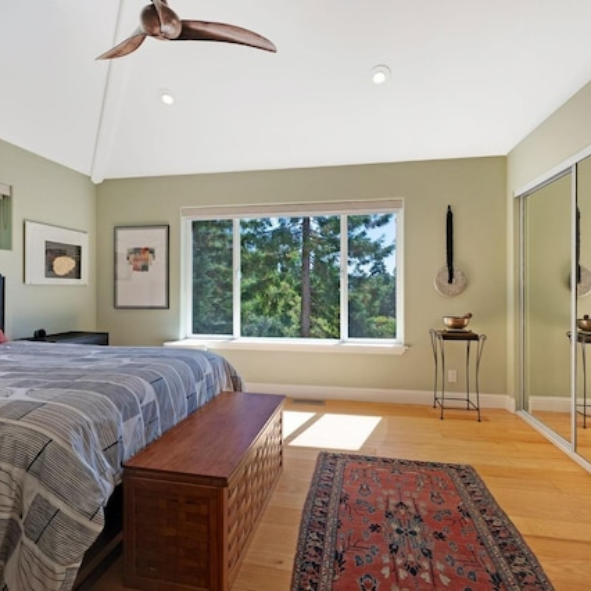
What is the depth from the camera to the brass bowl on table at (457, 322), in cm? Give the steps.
Edge pixels: (443, 321), (472, 317)
Actual span across the line of sight: about 27.1 cm
Apparent span = sqrt((472 - 443)^2 + (321 - 317)^2) = 29 px
Focal length: about 370 px
Distance from the camera = focal length * actual span / apparent span = 370 * 27.1 / 29 = 345.8 cm
